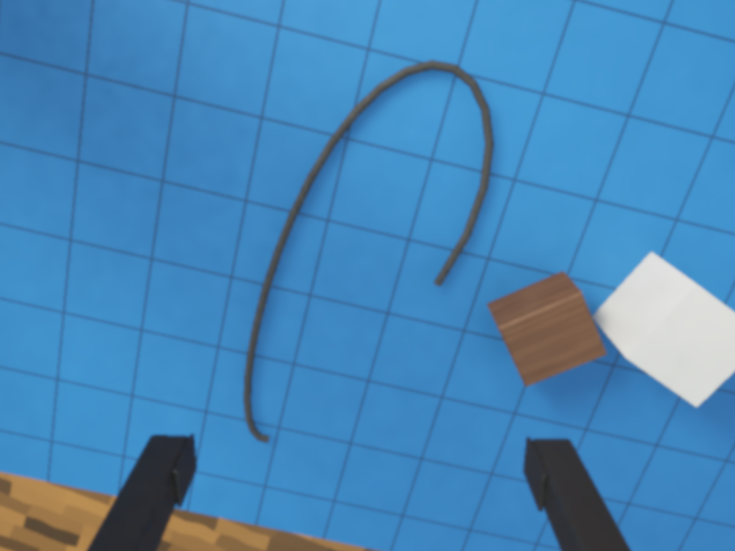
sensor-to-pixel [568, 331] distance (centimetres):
32
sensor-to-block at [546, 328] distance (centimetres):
32
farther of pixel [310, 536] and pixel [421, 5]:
pixel [310, 536]
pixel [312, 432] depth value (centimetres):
39
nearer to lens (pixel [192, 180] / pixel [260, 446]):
pixel [192, 180]
